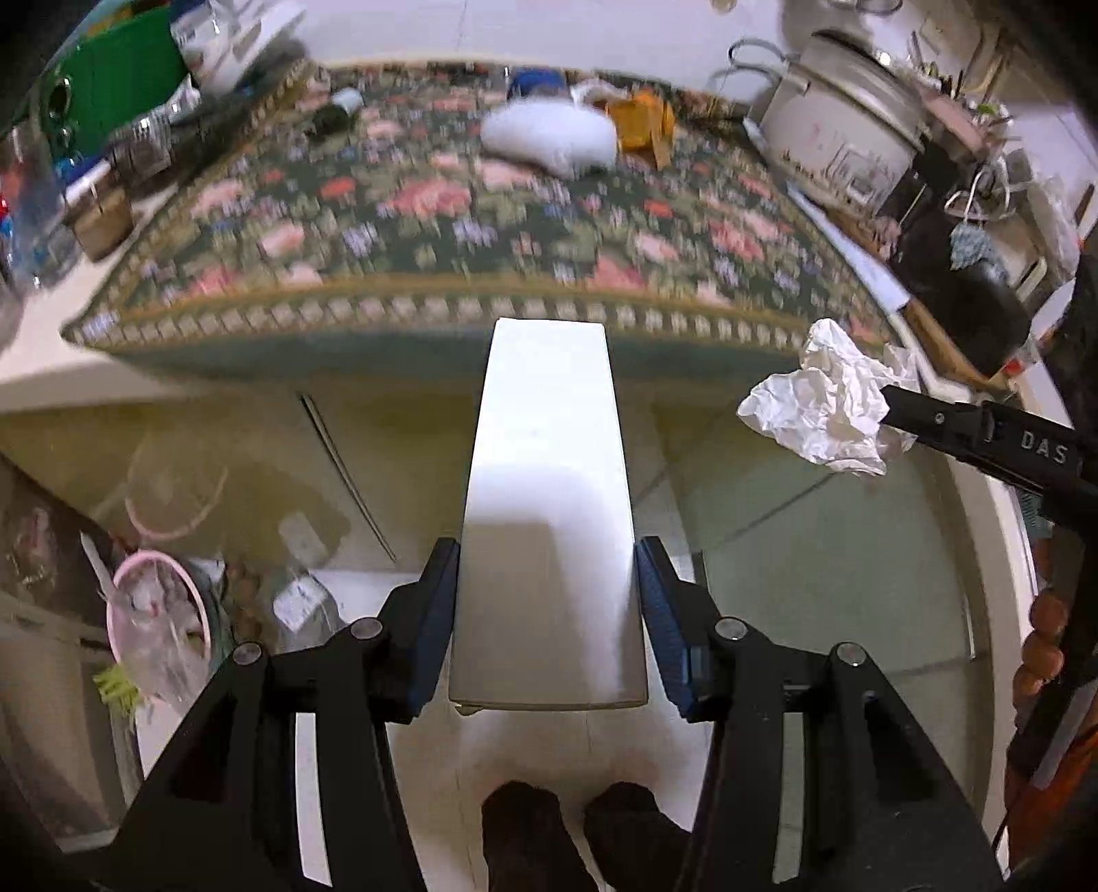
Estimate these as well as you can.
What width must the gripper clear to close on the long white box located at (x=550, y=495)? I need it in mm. 51 mm
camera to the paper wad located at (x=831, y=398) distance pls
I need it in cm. 14.8 cm
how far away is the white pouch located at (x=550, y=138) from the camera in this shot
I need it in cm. 27.0 cm
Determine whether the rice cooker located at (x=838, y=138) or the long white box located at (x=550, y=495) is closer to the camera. the long white box
